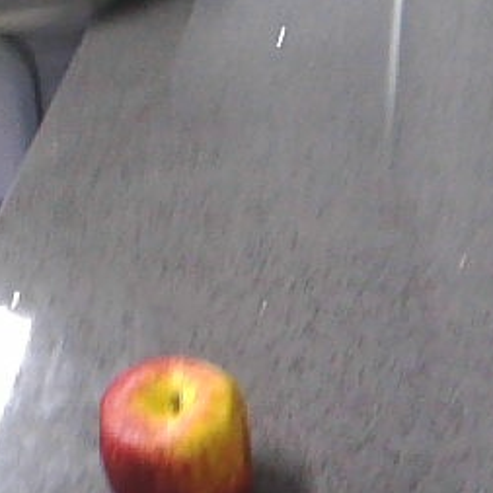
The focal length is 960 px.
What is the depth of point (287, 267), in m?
0.61
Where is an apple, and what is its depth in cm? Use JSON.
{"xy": [174, 443], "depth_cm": 40.6}
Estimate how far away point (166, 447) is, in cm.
40.6
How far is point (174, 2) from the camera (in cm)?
99.0
